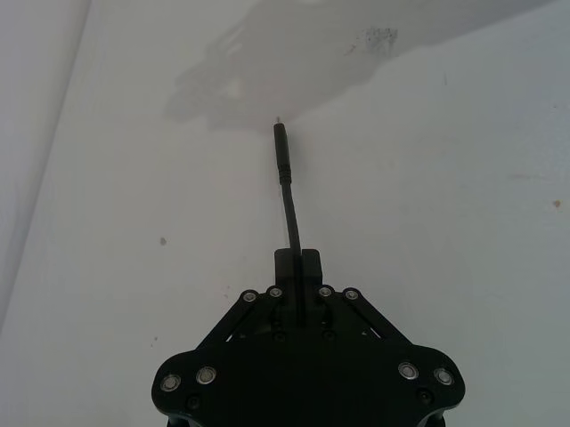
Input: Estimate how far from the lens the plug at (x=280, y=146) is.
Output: 20.4 cm, roughly.
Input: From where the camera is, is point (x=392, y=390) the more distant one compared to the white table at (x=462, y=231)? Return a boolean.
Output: False
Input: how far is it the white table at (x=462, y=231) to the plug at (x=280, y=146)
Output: Roughly 10.7 cm in a straight line.
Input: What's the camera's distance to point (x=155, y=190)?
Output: About 26.0 cm from the camera.
